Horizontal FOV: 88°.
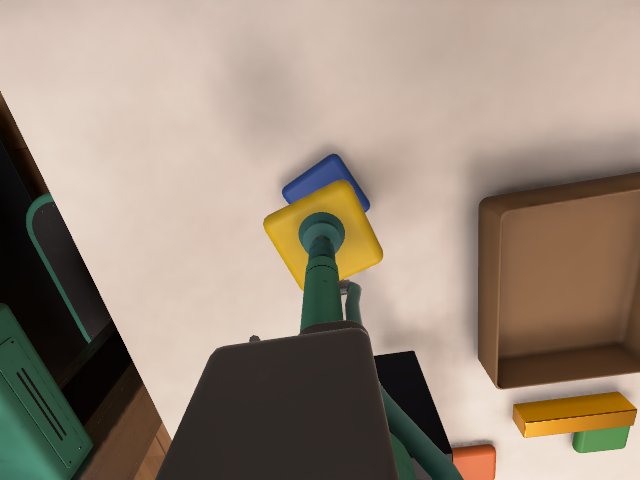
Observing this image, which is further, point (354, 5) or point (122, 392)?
point (122, 392)

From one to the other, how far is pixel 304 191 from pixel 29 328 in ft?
4.715

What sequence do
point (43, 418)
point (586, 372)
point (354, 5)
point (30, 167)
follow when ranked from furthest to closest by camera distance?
point (30, 167), point (43, 418), point (586, 372), point (354, 5)

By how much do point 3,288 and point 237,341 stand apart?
125.1 cm

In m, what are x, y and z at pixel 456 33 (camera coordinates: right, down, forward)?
(0.120, -0.182, 0.290)

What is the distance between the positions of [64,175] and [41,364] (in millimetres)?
335

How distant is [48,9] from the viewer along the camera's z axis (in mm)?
284

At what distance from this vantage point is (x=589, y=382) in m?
0.440

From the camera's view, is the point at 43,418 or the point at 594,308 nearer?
the point at 594,308

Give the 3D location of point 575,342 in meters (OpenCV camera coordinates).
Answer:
(0.319, 0.128, 0.411)

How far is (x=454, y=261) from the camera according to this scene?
373 millimetres

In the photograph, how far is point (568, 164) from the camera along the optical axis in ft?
1.090

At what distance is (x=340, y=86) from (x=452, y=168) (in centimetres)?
13.8

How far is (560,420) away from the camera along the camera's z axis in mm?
425

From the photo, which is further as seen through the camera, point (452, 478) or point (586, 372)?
point (586, 372)

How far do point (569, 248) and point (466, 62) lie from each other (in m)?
0.231

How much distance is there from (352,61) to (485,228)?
208 millimetres

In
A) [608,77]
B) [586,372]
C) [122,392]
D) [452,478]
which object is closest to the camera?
[452,478]

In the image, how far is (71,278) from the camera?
930mm

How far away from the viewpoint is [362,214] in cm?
23.0

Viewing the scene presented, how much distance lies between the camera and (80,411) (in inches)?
25.48

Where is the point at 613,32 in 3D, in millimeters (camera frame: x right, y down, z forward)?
(258, -182, 289)

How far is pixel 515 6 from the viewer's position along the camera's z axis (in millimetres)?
282
